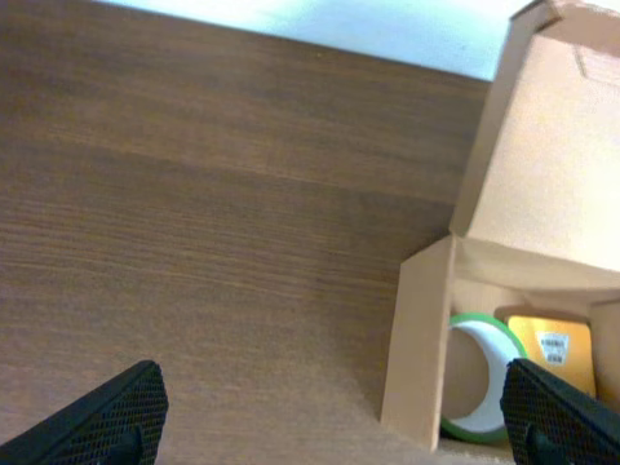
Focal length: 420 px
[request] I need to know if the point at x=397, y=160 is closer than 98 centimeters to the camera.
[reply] yes
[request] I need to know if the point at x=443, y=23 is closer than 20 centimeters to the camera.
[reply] no
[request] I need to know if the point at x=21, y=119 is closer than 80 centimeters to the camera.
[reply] yes
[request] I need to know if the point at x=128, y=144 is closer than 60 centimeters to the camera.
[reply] yes
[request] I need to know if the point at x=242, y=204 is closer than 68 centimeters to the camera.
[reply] yes
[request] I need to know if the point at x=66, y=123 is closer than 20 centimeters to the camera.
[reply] no
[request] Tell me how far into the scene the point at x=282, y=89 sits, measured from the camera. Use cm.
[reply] around 40.2 centimeters
